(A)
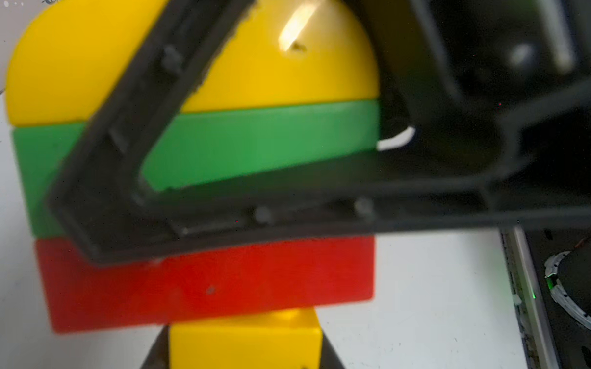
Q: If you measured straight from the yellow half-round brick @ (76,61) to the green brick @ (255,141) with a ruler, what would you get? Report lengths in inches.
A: 1.2 inches
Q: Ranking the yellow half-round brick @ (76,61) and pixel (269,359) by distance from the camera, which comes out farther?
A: pixel (269,359)
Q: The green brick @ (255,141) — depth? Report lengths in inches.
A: 2.2 inches
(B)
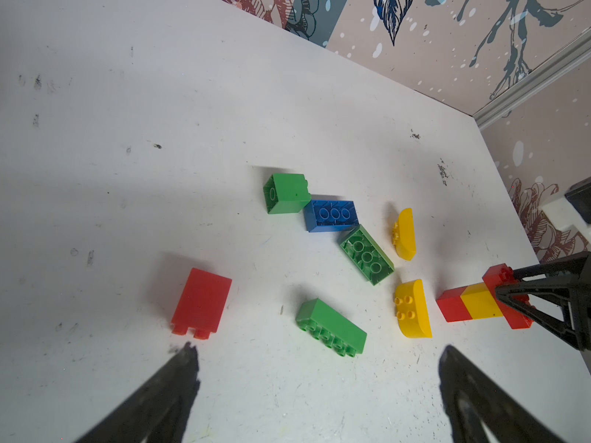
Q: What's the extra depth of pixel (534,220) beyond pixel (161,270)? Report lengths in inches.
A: 15.3 inches
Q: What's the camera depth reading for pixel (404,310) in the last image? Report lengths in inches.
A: 11.7 inches
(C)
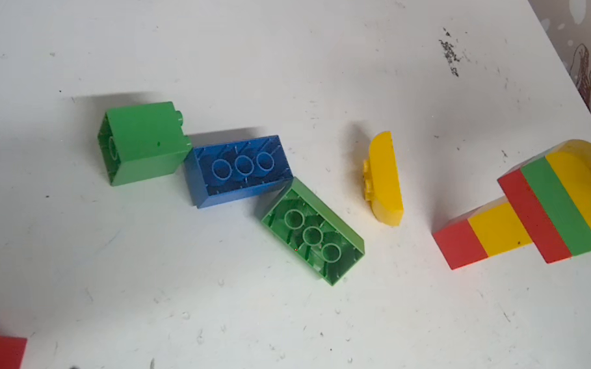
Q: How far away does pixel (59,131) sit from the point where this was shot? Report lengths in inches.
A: 9.9 inches
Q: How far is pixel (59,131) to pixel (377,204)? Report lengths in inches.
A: 8.4 inches
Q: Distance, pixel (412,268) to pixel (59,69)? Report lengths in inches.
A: 11.1 inches
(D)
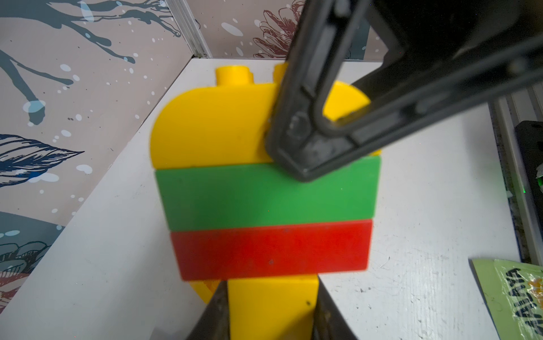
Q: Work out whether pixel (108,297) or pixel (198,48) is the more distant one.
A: pixel (198,48)
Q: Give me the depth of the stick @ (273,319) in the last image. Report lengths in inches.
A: 2.8 inches
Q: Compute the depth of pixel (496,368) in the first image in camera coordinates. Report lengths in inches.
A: 12.8 inches
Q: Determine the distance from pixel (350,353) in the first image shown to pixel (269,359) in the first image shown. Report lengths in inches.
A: 10.3 inches
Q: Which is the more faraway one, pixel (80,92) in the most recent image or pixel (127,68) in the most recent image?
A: pixel (127,68) in the most recent image
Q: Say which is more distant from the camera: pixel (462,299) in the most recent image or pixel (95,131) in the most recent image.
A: pixel (95,131) in the most recent image
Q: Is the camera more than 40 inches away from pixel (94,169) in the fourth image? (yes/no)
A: no
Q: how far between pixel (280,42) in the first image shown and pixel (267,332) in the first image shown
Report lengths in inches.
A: 2.2 inches
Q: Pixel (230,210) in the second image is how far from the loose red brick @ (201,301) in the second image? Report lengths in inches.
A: 3.8 inches
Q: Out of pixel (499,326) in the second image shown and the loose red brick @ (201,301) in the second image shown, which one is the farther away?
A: pixel (499,326) in the second image shown
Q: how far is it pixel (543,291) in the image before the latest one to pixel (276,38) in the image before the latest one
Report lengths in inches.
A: 13.2 inches
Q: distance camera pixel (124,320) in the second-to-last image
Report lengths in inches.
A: 9.3 inches
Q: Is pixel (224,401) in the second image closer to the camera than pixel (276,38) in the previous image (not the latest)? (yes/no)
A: yes
